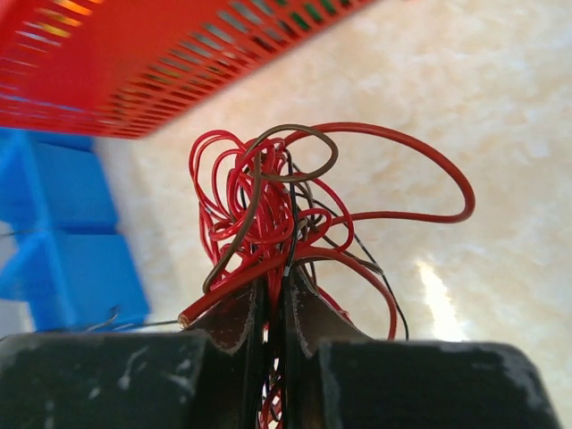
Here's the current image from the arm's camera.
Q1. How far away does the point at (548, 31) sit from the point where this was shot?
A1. The distance between the lens and the point at (548, 31) is 25.8 cm.

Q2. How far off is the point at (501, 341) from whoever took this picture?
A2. The camera is separated from the point at (501, 341) by 26.8 cm.

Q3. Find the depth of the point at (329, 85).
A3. As far as I can tell, the point at (329, 85) is 35.3 cm from the camera.

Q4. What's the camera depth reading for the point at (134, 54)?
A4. Seen from the camera, the point at (134, 54) lies at a depth of 31.3 cm.

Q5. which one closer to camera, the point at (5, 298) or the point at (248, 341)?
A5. Weighing the point at (5, 298) against the point at (248, 341) for camera distance, the nearer is the point at (248, 341).

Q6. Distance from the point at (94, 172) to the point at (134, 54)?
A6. Going straight from the point at (134, 54) to the point at (94, 172) covers 29.3 cm.

